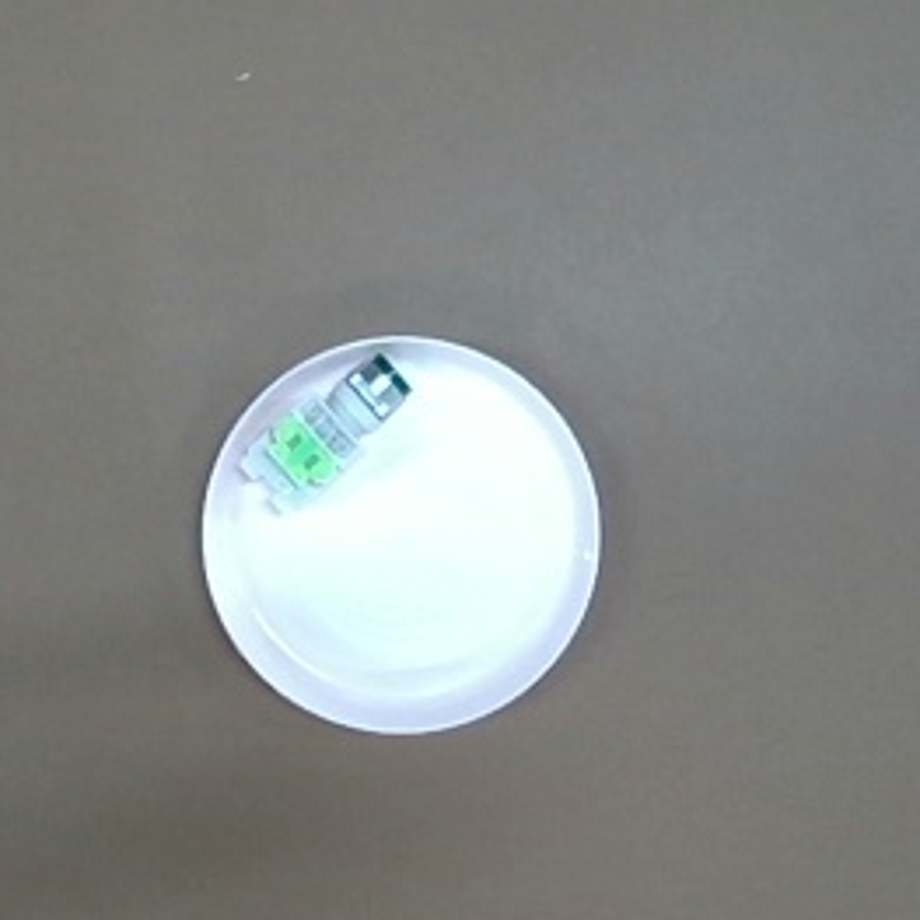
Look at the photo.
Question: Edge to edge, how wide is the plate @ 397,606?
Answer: I'd estimate 18.4 centimeters.

